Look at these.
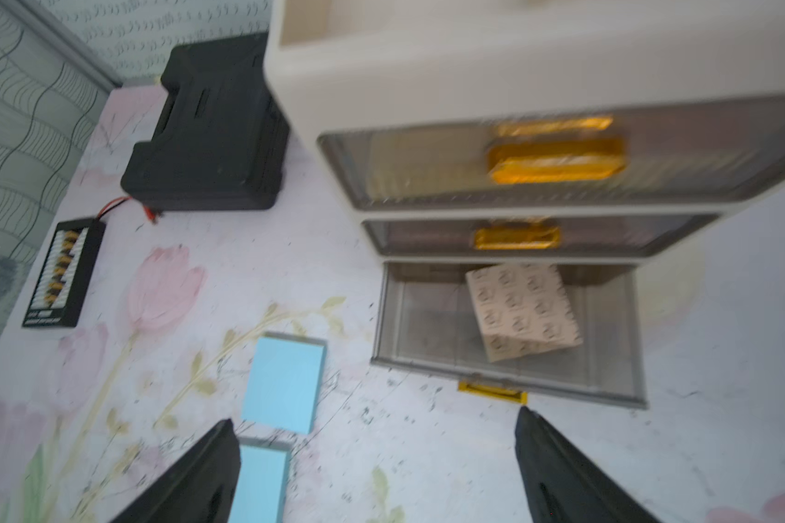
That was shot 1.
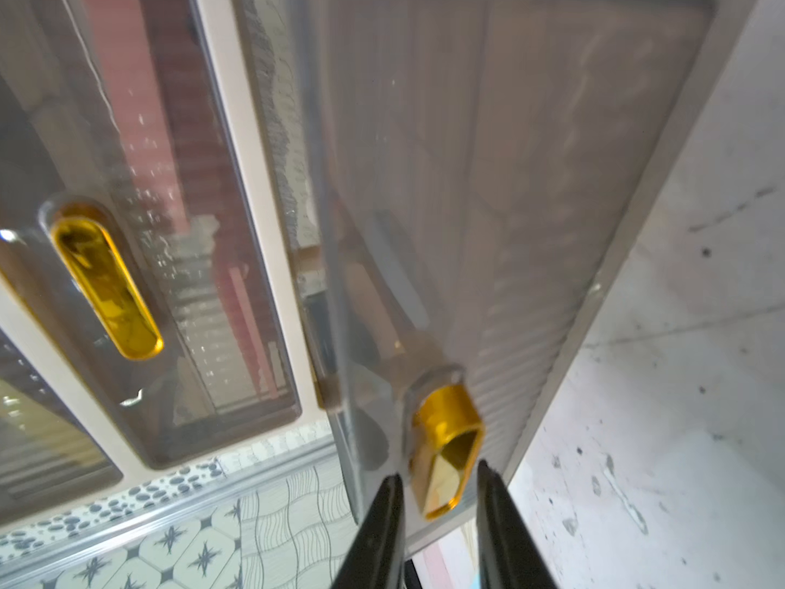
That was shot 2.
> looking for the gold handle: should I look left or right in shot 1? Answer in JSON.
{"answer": "right"}
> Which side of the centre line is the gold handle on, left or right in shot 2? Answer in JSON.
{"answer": "left"}
